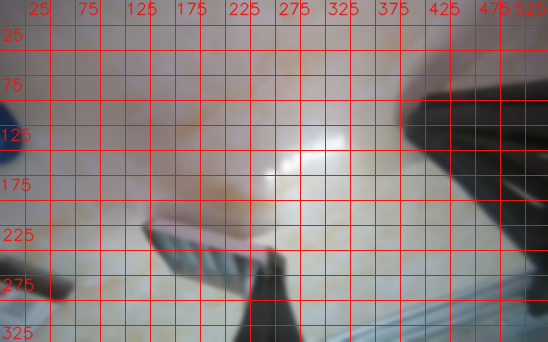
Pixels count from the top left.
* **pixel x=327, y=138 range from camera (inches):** 4
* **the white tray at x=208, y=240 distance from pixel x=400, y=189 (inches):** 5
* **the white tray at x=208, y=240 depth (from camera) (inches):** 4
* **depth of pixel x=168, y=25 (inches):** 3
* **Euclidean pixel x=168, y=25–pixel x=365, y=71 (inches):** 4
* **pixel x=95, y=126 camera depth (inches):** 4
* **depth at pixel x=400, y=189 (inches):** 5
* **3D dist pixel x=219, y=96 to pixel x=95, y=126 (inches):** 2
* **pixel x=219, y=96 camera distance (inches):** 4
